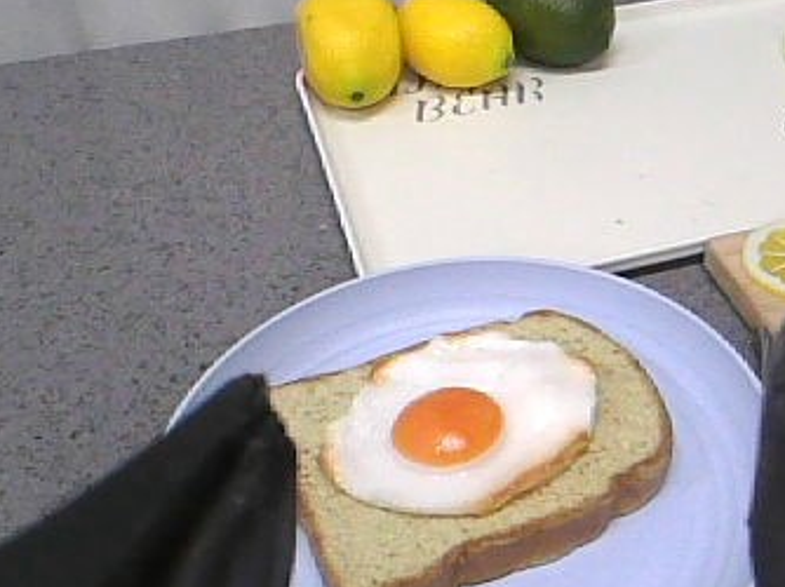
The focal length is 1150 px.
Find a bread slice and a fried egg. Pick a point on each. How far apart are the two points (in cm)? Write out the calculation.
Bread slice: at (391, 567), depth ~ 38.0 cm
Fried egg: at (459, 421), depth ~ 41.6 cm
Gap in the image plane ~ 4.5 cm
Depth gap = 41.6 - 38.0 = 3.6 cm
Distance = sqrt(gap in the image plane**2 + depth gap**2) = sqrt(4.5**2 + 3.6**2) = 5.8 cm
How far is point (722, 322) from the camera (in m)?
0.514
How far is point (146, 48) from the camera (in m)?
0.769
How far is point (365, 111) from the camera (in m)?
0.682
